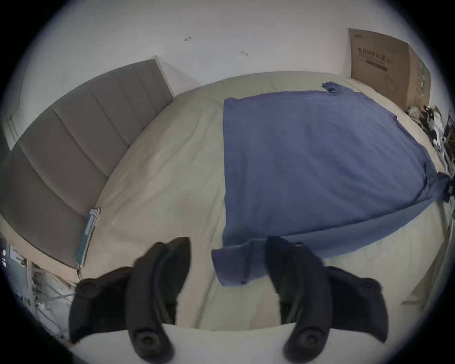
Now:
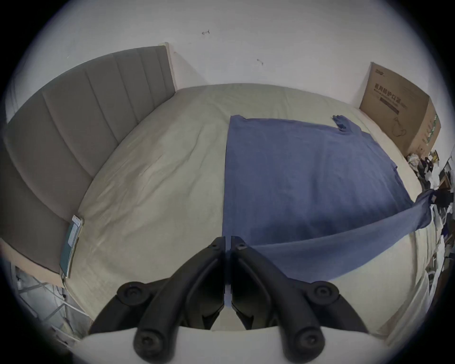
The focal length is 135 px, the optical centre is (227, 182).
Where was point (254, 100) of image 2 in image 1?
[244, 85]
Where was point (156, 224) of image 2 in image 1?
[165, 189]
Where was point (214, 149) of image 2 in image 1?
[212, 125]
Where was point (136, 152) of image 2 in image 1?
[145, 147]
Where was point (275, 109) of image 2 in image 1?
[264, 88]
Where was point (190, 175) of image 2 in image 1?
[193, 146]
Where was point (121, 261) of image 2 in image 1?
[133, 230]
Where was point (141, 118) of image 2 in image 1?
[146, 124]
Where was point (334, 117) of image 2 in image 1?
[323, 85]
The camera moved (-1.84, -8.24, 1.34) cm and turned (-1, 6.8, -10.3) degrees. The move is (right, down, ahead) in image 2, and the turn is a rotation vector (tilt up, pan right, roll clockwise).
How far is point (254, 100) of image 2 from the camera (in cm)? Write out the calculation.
Match in image 1: (244, 85)
Lens distortion: too large to triangulate
Depth ≈ 49.6 cm
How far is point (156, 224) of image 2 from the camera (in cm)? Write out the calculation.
Match in image 1: (165, 189)
Lens distortion: too large to triangulate
Depth ≈ 19.4 cm
